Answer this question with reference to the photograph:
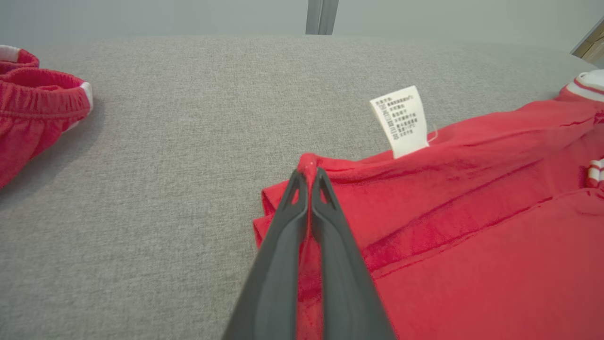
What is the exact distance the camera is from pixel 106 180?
14.3 centimetres

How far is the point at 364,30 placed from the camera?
61.6 centimetres

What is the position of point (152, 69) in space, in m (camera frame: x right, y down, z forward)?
(-0.145, -0.091, 0.221)

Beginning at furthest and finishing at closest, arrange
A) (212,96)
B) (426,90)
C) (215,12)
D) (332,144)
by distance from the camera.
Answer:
(215,12) > (426,90) > (212,96) > (332,144)

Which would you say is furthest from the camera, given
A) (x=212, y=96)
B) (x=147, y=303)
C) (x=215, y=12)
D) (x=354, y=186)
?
(x=215, y=12)

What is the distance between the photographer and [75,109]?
14.5cm

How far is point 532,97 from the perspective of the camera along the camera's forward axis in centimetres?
25.5

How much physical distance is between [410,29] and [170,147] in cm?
71.6

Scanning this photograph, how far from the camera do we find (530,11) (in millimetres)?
646

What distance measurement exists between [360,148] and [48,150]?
223 mm

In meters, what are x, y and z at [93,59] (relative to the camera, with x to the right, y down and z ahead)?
(-0.218, -0.108, 0.231)

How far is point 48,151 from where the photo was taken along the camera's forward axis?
0.498 feet

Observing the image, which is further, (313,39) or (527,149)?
(313,39)

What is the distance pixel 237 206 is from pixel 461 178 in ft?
0.510

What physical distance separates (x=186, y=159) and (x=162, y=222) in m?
0.045

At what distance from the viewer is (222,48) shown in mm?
261

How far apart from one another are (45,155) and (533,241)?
0.341 meters

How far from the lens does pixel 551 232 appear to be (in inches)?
6.13

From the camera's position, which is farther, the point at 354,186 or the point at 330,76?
the point at 330,76

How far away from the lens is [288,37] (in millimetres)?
299

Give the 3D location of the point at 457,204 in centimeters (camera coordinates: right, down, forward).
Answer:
(10.8, 2.9, 15.7)

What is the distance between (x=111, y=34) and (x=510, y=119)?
29.20 inches

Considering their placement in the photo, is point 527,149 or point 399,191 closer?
point 399,191
